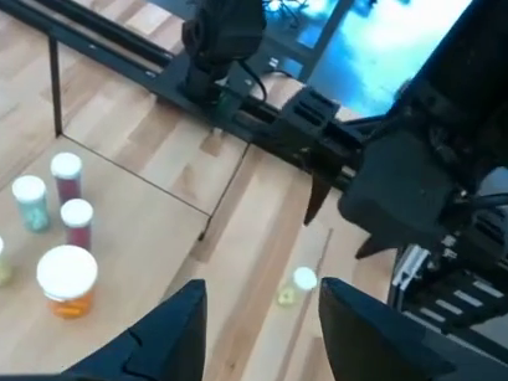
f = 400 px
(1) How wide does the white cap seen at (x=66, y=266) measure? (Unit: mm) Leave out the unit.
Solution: 46
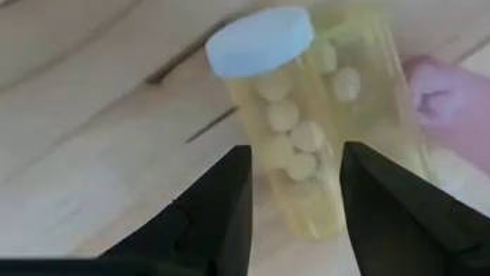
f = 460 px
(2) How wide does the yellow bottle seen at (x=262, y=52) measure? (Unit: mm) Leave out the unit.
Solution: 25
